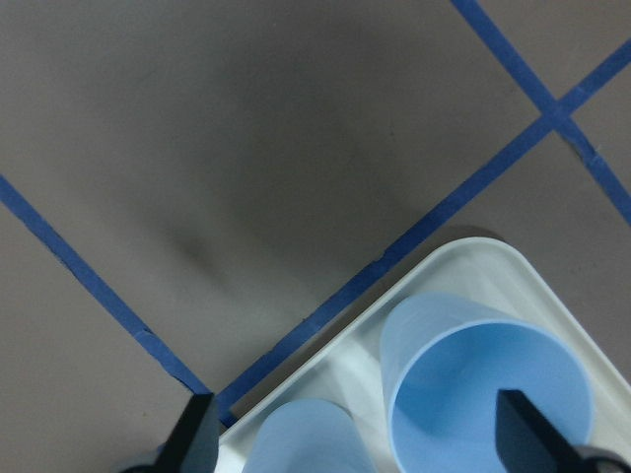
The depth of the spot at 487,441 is 20.7 centimeters.
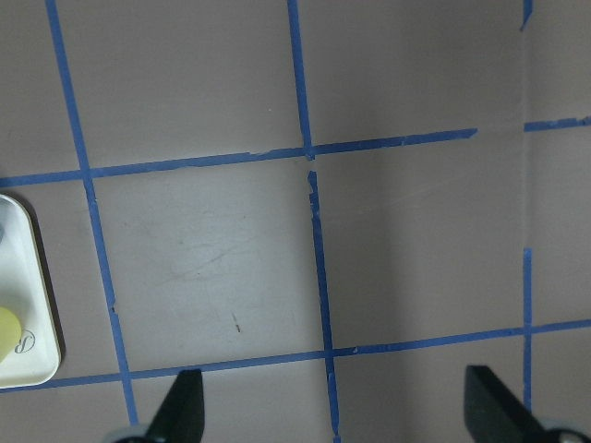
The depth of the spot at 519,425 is 11.0 centimeters.
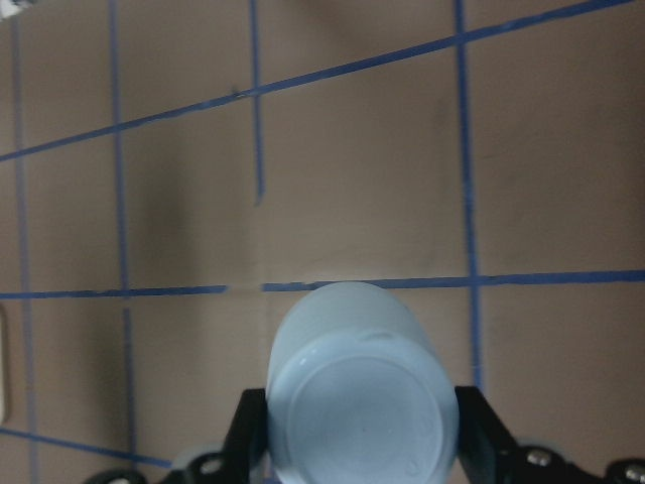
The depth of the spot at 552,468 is 10.7 centimeters.
